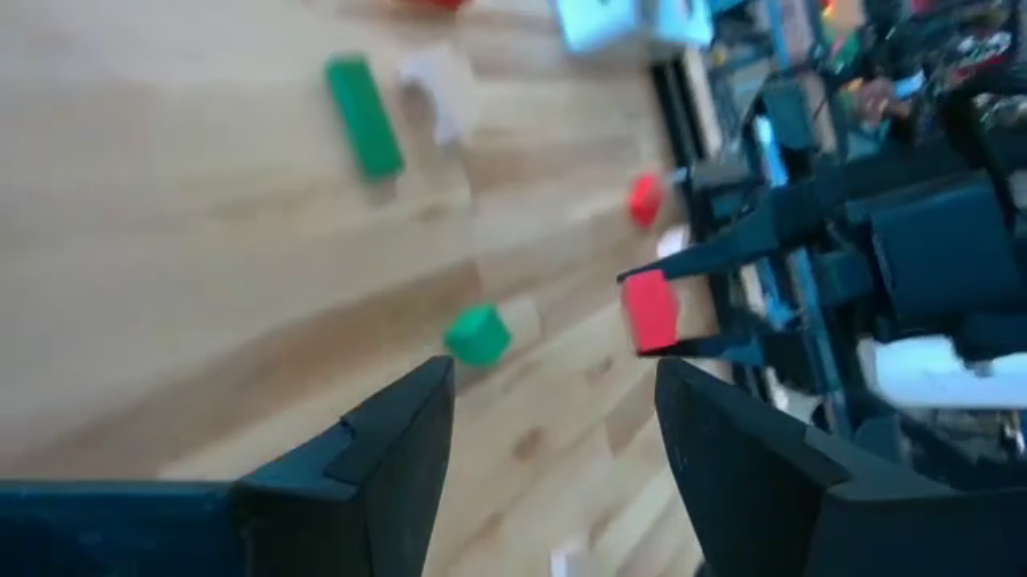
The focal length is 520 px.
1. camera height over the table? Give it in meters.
0.29
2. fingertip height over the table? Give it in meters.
0.22
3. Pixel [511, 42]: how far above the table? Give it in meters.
0.00
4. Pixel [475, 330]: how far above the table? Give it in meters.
0.03
